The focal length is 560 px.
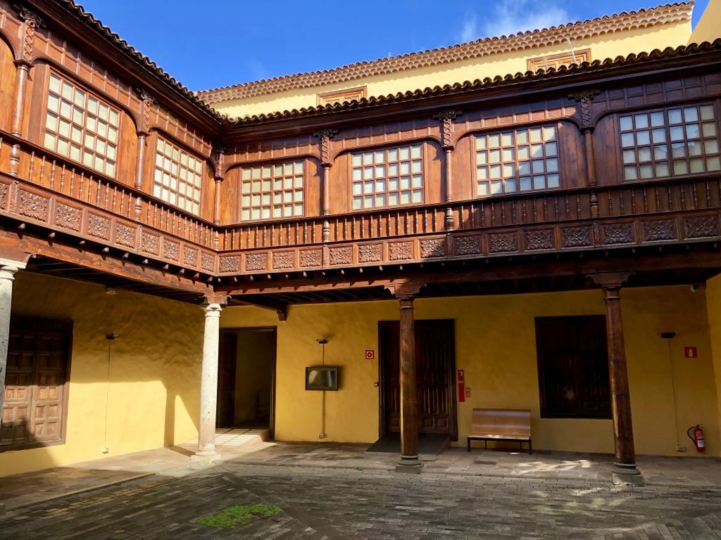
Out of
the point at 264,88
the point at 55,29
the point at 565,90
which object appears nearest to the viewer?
the point at 55,29

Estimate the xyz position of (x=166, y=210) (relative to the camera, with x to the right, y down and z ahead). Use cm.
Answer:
(-330, -101, 950)

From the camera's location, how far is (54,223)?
726cm

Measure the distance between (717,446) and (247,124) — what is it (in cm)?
1057

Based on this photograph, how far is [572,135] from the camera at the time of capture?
29.9ft

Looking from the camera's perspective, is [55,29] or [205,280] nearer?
[55,29]

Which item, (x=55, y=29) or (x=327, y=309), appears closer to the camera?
(x=55, y=29)

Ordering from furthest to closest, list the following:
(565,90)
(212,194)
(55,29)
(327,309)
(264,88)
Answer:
(264,88)
(327,309)
(212,194)
(565,90)
(55,29)

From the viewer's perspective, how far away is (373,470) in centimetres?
938

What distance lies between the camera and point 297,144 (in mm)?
10742

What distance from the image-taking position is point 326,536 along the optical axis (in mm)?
6031

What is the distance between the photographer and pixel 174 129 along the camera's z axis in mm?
10000

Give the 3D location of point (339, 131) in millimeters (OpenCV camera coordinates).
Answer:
(-403, -2595, 10469)

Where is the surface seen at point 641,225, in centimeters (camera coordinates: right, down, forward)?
(424, -67, 841)

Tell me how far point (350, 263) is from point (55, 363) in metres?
5.48

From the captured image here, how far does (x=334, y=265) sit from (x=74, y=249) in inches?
161

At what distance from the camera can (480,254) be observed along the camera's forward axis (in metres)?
9.02

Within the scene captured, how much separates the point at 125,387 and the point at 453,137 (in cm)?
800

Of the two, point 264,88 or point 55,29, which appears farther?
point 264,88

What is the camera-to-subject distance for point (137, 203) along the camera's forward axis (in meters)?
8.83

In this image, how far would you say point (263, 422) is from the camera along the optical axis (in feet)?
50.8

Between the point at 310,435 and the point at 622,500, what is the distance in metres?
7.15

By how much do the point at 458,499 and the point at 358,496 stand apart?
4.49ft
